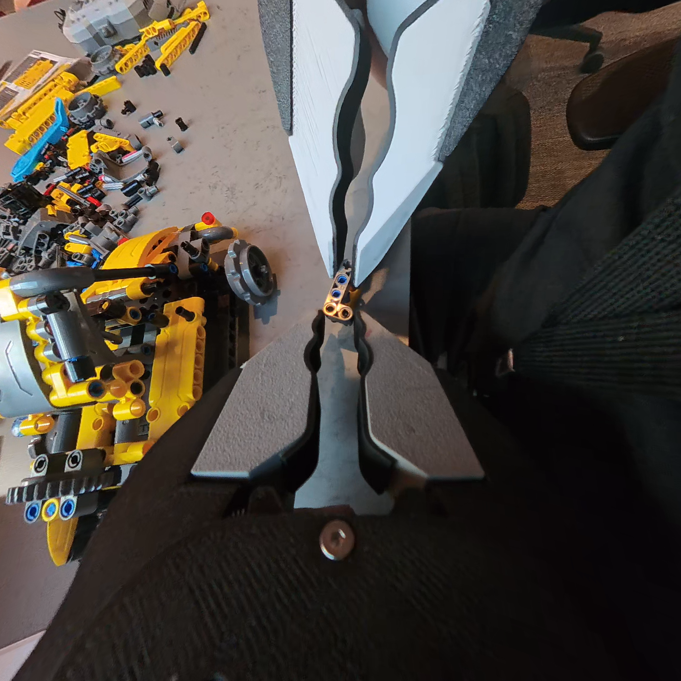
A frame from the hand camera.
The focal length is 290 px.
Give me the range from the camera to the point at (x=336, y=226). approximately 13.0 cm
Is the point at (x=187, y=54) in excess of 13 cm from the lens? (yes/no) yes
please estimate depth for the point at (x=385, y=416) approximately 7.8 cm
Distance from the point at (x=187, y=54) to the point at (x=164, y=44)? approximately 2.6 cm
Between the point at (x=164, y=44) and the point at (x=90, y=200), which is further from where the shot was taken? the point at (x=164, y=44)
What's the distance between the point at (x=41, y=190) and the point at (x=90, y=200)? approximately 9.0 cm
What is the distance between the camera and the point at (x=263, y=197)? approximately 22.0 cm
